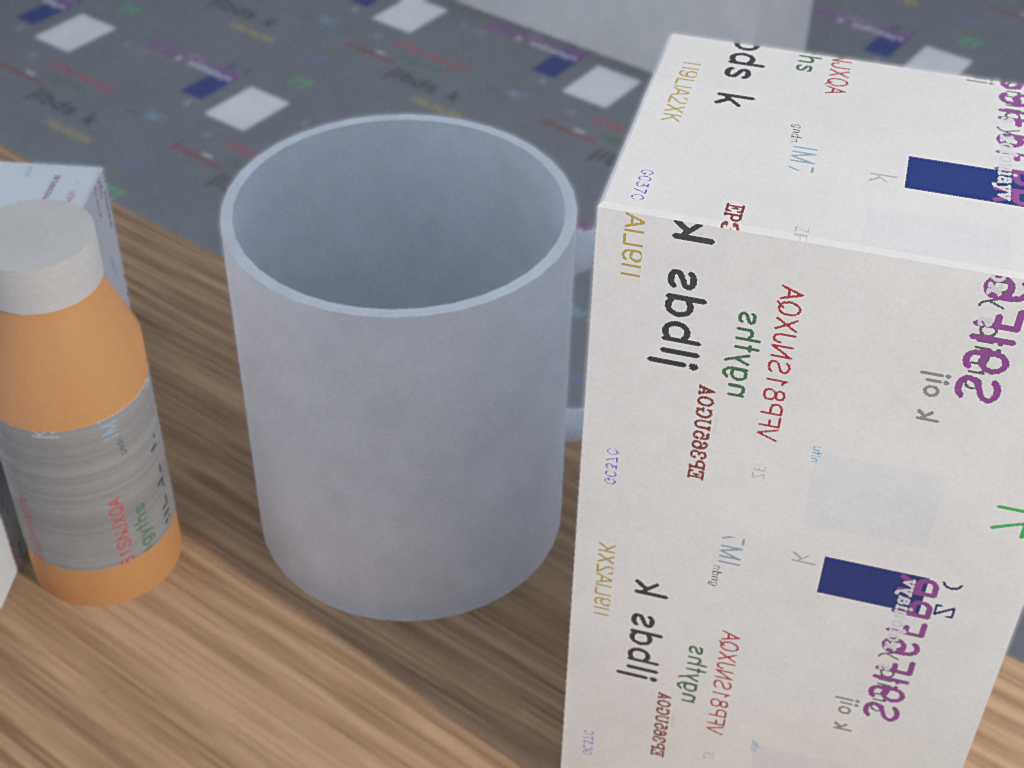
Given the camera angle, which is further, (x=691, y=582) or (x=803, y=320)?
(x=691, y=582)

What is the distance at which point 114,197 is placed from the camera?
1.747 metres

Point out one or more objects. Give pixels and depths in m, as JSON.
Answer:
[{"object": "bottle", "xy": [79, 414], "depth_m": 0.369}]

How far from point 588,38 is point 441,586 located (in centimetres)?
170.4

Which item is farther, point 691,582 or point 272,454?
point 272,454

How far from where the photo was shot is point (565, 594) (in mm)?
421

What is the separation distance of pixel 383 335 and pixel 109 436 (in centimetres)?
8.5

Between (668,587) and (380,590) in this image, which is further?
(380,590)

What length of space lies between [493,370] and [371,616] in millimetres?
93

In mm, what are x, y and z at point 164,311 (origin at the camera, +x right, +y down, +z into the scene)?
(-122, -25, 515)

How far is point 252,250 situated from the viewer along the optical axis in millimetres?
396

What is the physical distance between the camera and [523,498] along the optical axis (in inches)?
15.77

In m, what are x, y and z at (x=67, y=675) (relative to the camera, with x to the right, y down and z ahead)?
(-0.120, 0.079, 0.396)

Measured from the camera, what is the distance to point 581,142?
6.088 ft

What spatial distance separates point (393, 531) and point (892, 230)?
181mm

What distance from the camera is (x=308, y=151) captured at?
40.2 cm

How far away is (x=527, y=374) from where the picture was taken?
0.371 metres

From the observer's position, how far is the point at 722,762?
344 mm
